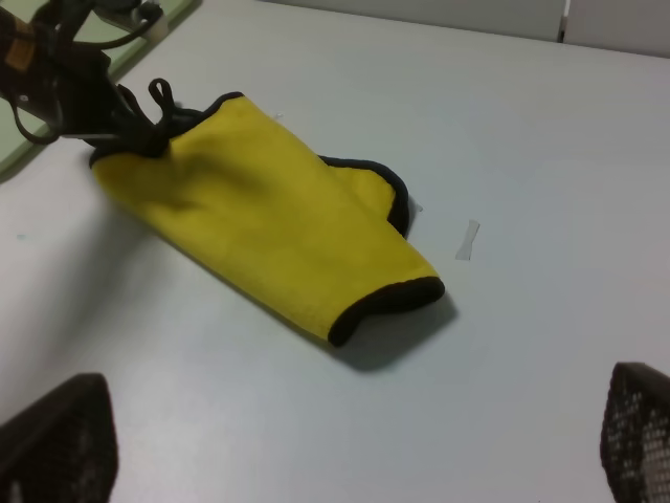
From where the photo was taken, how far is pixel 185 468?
0.379 m

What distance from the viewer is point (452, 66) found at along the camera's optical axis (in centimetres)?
63.4

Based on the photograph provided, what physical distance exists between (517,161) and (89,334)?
36.1 centimetres

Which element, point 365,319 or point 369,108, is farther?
point 369,108

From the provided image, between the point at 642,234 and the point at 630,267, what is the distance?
36 mm

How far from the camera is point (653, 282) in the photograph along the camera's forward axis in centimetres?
43.9

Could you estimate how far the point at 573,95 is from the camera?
0.585 m

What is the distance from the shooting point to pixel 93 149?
1.964 ft

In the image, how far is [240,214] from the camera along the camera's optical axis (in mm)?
487

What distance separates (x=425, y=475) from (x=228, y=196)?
258 mm

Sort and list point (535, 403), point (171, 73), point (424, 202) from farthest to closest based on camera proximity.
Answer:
point (171, 73) > point (424, 202) > point (535, 403)

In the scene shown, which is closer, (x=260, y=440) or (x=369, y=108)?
(x=260, y=440)

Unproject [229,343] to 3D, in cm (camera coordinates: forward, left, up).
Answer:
(43.8, 7.4, -6.2)

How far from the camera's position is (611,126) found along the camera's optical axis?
1.813 ft

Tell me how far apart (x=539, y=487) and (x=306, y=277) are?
19.2cm

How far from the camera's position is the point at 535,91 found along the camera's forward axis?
595 millimetres

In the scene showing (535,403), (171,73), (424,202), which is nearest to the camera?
(535,403)

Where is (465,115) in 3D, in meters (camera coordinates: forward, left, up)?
(0.581, -0.116, 0.124)

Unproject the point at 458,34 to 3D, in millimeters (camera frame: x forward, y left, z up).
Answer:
(671, -125, 228)

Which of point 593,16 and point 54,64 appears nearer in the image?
point 54,64

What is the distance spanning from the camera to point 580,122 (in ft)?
1.836

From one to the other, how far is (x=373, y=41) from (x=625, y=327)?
40.5 cm

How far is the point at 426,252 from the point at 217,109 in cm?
23.3
